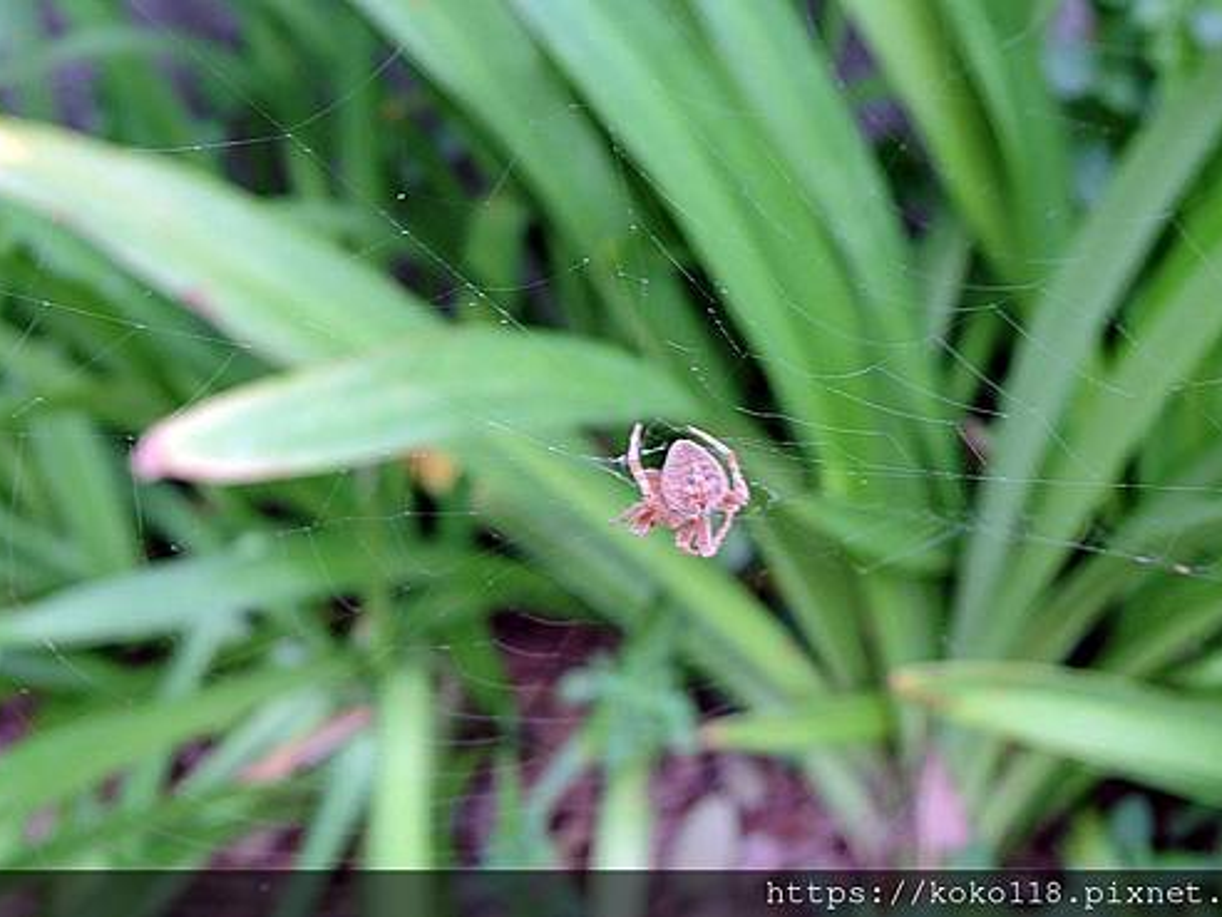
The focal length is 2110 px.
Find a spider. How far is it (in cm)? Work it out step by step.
Position in the image: (686, 493)
Edge pixels: (627, 465), (733, 515)
Apparent size = sqrt((733 - 627)^2 + (515 - 465)^2) = 117 px
Real size ≈ 1.9 cm
Depth = focal length * real size / apparent size = 2110 * 1.9 / 117 = 34.3 cm
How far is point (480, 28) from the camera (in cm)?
34.6
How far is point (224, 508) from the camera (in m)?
0.412
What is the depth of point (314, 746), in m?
0.384
